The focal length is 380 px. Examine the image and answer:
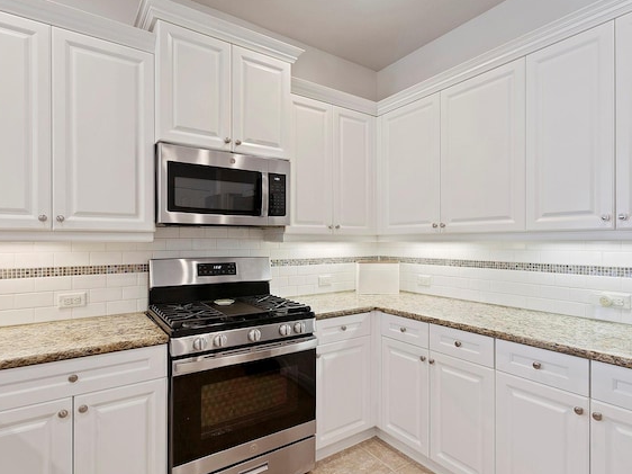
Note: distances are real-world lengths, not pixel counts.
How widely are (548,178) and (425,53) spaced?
5.19 ft

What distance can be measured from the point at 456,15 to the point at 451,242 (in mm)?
1529

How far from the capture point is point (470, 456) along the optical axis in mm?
1909

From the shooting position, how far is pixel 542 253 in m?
2.22

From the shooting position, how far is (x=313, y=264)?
293 centimetres

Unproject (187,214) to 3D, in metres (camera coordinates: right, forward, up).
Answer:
(-0.68, 2.04, 0.12)

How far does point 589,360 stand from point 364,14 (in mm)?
2384

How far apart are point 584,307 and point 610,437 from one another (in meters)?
0.79

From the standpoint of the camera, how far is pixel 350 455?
236 cm

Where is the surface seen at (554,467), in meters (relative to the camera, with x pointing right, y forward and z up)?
(1.02, 1.57, -0.98)

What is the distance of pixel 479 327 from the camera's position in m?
1.86

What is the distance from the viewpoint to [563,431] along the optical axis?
60.5 inches

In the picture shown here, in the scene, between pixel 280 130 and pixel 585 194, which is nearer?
pixel 585 194

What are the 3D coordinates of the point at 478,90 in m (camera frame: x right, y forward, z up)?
(0.95, 2.21, 0.85)

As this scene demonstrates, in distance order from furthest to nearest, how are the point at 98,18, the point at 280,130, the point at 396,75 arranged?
the point at 396,75 > the point at 280,130 > the point at 98,18

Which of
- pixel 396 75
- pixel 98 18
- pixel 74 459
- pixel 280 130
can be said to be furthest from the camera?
pixel 396 75

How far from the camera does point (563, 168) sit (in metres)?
1.83

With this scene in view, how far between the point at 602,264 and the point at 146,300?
8.32ft

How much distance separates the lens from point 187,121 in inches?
80.1

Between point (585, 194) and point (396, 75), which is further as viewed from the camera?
point (396, 75)

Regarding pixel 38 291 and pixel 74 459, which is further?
pixel 38 291

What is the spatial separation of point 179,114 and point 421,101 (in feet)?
5.08

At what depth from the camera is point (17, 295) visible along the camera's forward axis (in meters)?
1.92
